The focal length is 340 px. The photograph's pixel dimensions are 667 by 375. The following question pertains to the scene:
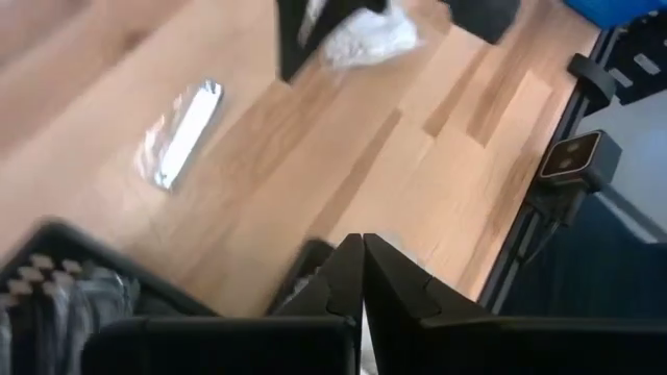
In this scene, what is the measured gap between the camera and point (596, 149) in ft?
0.875

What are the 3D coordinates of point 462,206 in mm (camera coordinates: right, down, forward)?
(107, 13, 285)

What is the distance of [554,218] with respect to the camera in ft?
0.904

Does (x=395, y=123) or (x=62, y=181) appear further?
(x=395, y=123)

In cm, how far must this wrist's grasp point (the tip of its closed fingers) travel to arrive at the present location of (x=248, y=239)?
14.4

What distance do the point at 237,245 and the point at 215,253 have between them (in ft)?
0.049

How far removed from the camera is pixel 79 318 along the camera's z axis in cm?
17.7

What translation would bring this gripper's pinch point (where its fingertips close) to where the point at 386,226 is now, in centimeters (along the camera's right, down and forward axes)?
(2.9, 0.9, 15.4)

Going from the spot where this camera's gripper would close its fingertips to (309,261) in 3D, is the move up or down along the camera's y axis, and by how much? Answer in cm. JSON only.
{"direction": "down", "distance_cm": 3.2}

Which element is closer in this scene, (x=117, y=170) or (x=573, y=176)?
(x=117, y=170)

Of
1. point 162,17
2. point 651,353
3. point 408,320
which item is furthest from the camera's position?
point 162,17

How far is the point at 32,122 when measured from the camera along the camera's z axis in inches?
8.47

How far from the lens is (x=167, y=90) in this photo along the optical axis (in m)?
0.242

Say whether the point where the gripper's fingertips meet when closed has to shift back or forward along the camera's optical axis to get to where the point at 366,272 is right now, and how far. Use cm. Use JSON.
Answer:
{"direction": "back", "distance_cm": 2.5}

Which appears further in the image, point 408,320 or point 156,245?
point 156,245

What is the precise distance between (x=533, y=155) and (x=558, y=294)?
0.128 m

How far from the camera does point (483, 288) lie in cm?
27.4

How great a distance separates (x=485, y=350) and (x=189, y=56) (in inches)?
10.85

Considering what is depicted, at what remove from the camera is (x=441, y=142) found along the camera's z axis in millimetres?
294

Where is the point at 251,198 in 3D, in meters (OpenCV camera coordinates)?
(-0.060, 0.005, 0.241)

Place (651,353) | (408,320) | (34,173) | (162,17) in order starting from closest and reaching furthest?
(651,353) < (408,320) < (34,173) < (162,17)

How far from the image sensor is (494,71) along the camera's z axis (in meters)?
0.328

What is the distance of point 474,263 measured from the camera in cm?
27.7

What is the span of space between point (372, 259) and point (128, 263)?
0.189 m

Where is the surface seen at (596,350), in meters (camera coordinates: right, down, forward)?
(0.027, 0.017, 0.035)

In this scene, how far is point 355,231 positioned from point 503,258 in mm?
134

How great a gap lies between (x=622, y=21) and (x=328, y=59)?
0.338 m
